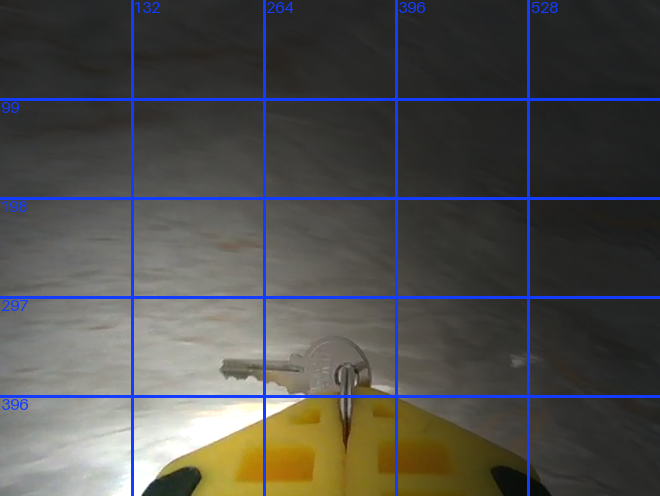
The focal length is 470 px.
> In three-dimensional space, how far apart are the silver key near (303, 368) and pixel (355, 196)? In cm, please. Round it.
5 centimetres
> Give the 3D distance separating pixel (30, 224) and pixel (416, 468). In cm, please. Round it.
13 centimetres
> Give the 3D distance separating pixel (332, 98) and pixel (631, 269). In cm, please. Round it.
9 centimetres
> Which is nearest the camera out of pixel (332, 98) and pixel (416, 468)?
pixel (416, 468)
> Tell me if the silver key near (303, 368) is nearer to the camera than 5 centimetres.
no
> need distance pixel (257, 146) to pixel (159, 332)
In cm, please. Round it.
6 centimetres
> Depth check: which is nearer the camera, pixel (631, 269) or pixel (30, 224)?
pixel (631, 269)
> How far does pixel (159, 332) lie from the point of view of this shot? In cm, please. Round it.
14 centimetres
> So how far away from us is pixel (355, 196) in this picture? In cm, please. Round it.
12 centimetres
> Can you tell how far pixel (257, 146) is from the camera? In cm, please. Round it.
12 centimetres
